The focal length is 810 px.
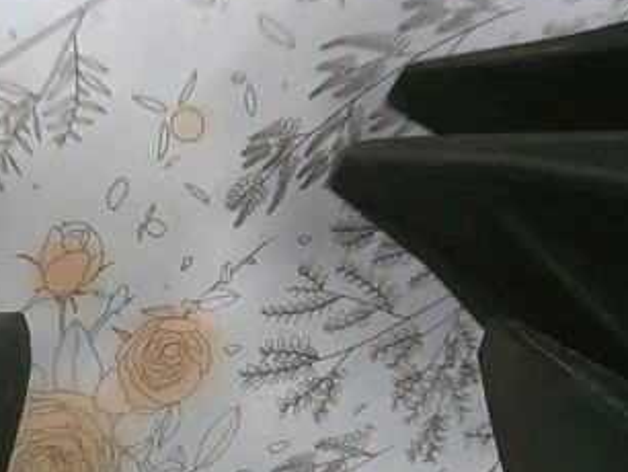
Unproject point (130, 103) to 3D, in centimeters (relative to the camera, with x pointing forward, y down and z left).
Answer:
(20.1, -3.3, 4.6)

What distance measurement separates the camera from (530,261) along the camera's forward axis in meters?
0.160

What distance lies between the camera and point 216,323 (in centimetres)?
22.5

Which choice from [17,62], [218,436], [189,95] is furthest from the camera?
[218,436]

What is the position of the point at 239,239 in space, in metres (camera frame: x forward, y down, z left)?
(0.223, 0.001, 0.021)

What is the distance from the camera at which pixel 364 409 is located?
25.5cm

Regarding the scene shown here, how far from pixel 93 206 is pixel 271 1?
71mm

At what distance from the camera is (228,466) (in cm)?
23.6

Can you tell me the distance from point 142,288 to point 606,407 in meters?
0.139

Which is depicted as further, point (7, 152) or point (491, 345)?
point (7, 152)

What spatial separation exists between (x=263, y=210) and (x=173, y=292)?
0.034 meters

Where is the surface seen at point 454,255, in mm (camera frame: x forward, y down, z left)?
(169, 4, -29)

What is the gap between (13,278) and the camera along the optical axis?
0.196 m

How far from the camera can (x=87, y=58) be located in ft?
0.634

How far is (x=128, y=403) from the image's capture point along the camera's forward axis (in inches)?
8.55

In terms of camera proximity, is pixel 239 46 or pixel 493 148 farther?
pixel 239 46

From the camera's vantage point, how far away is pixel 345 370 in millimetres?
249

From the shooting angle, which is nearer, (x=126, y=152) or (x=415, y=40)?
(x=126, y=152)

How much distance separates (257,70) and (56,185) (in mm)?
61

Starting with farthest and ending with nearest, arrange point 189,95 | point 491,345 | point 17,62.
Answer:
point 189,95
point 17,62
point 491,345

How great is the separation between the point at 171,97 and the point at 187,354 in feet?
0.232

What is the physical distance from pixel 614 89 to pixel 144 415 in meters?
0.144

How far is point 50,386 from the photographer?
0.676 ft
